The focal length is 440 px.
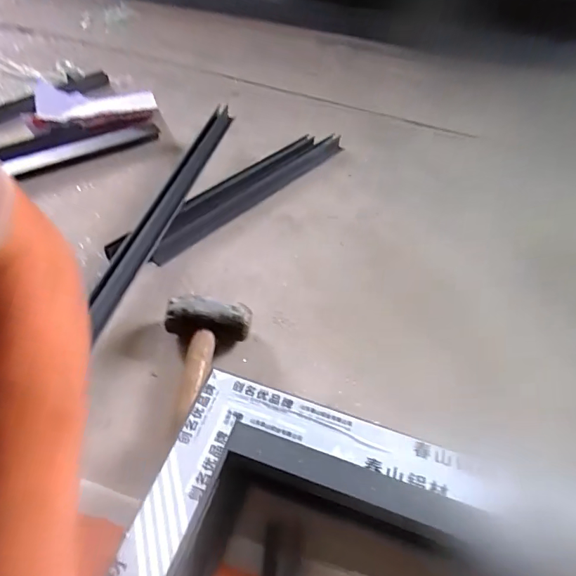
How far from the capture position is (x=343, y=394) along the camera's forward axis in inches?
20.27

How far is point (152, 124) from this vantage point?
83.6 centimetres

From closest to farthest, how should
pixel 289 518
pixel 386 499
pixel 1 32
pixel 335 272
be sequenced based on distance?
pixel 386 499
pixel 289 518
pixel 335 272
pixel 1 32

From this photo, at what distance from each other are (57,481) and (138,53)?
1.16 m

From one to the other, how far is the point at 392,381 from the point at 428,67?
3.161 feet

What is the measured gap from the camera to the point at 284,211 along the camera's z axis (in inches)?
27.87

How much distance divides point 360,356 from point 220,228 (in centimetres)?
29.6

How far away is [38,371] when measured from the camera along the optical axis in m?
0.25

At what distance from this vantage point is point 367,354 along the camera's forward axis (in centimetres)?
55.0

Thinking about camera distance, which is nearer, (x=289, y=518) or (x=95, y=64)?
(x=289, y=518)

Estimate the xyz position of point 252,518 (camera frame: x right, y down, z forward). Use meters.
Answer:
(-0.033, 0.215, 0.415)

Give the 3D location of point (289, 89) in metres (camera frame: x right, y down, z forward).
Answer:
(0.004, -0.455, 1.016)

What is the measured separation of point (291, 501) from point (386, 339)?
0.759ft

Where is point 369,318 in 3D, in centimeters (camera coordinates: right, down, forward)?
(10.6, 4.0, 58.0)

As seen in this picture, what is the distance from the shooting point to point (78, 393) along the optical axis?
271 millimetres

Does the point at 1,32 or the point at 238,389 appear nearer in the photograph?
the point at 238,389

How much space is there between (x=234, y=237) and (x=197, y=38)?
29.13 inches

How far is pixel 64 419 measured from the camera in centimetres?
26.5

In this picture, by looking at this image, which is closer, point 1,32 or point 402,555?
point 402,555

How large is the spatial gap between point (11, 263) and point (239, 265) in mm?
408

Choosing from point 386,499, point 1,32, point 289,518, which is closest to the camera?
point 386,499

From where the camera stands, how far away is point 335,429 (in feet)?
1.34

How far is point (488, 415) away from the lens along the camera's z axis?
495 mm
